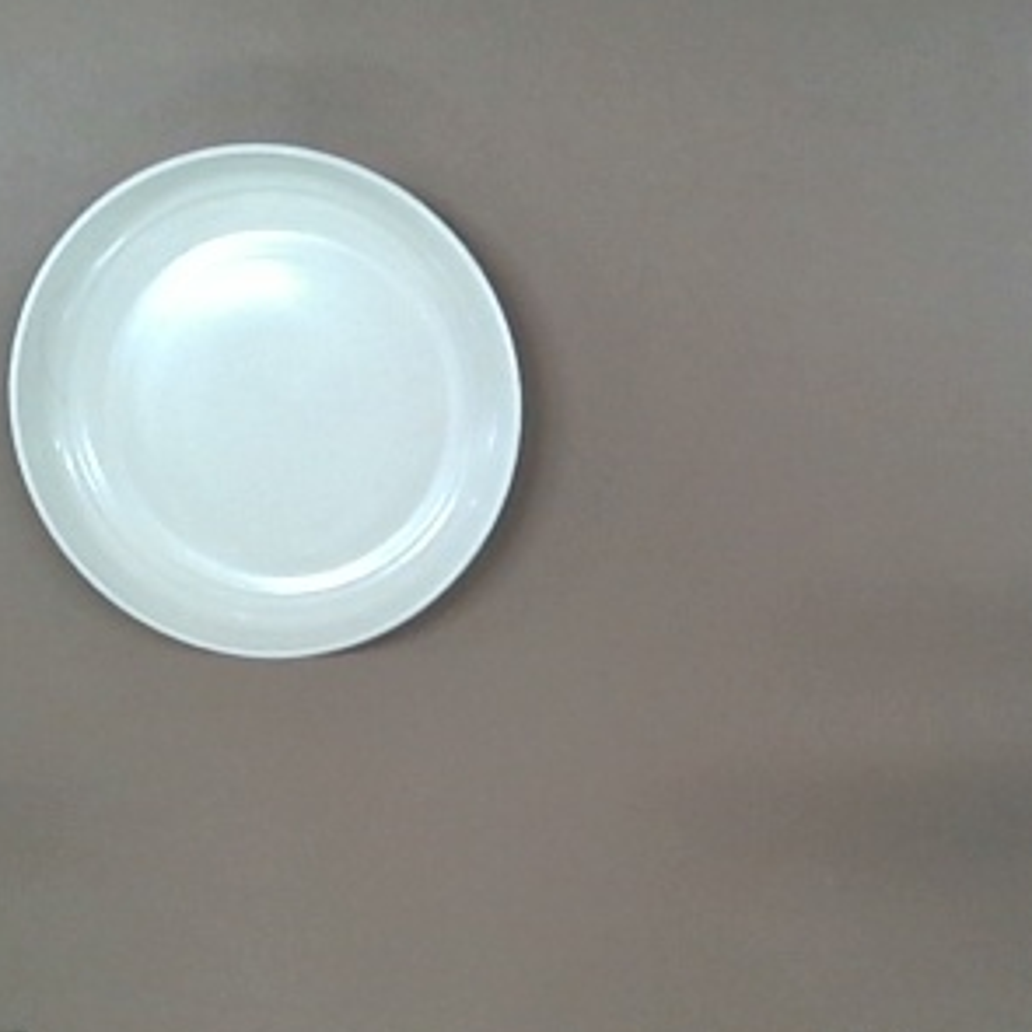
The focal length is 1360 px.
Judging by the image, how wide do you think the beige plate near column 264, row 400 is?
It measures about 0.200 metres.
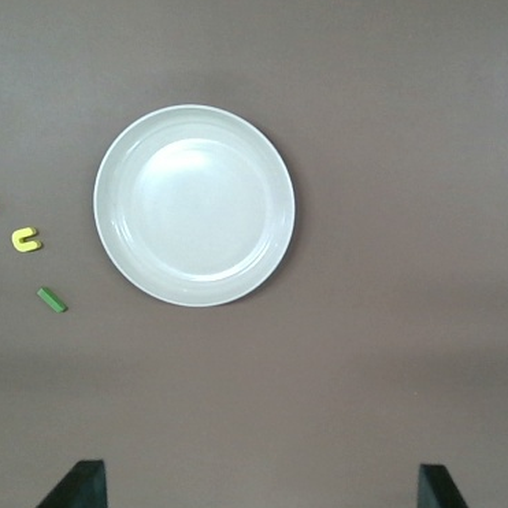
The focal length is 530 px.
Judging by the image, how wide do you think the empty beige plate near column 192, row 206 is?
It measures about 0.200 metres.
